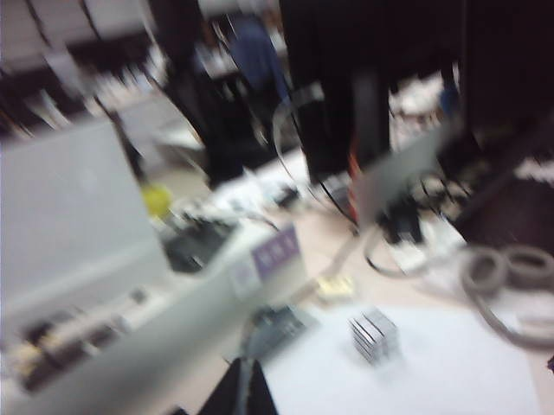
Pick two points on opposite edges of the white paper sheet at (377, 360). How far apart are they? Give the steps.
Real span ≈ 42.2 cm
Edge pixels: (272, 360), (525, 360)
Apparent span = 525 - 272 = 253 px
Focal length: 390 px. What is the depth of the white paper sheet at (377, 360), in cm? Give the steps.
Depth = focal length · real span / apparent span = 390 · 42.2 / 253 = 65.1 cm
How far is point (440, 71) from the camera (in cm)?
131.6
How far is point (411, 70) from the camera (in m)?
1.216
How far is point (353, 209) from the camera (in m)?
1.054
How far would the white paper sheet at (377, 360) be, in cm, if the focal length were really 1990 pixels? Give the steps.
Depth = focal length · real span / apparent span = 1990 · 42.2 / 253 = 331.9 cm
